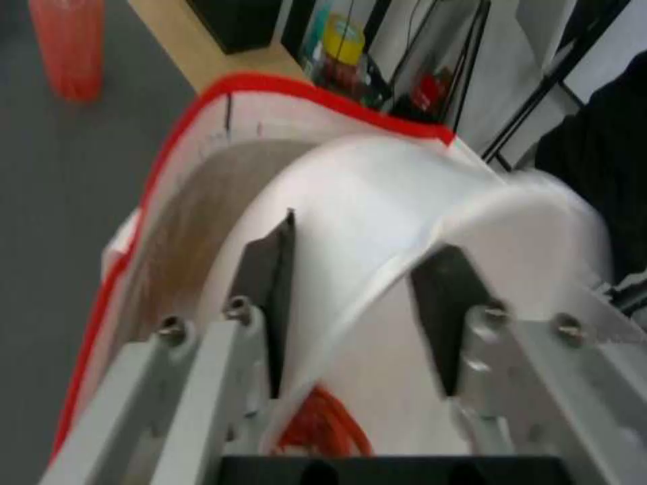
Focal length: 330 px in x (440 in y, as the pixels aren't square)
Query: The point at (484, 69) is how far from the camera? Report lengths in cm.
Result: 240cm
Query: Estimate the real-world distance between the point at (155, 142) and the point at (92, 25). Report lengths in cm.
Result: 12cm
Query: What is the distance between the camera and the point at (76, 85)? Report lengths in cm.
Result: 42cm
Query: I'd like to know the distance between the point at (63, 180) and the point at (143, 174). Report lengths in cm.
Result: 9cm
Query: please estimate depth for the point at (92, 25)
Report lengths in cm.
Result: 39cm
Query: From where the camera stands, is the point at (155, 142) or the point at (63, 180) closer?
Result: The point at (63, 180)
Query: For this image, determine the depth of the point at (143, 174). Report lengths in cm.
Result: 44cm
